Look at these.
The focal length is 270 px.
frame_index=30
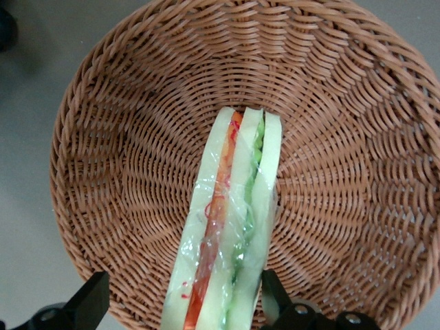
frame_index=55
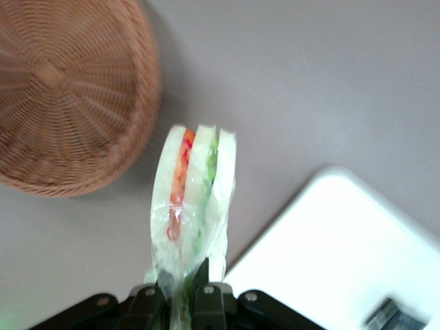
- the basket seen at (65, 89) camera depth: 0.34 metres
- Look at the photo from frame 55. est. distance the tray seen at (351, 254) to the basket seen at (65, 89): 0.45 metres
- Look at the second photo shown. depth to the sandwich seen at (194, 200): 0.13 metres
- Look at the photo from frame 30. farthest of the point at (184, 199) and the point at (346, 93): the point at (184, 199)
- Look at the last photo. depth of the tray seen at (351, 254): 0.38 metres
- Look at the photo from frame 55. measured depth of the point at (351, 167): 0.35 metres
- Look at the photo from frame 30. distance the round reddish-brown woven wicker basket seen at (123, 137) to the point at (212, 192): 0.12 metres
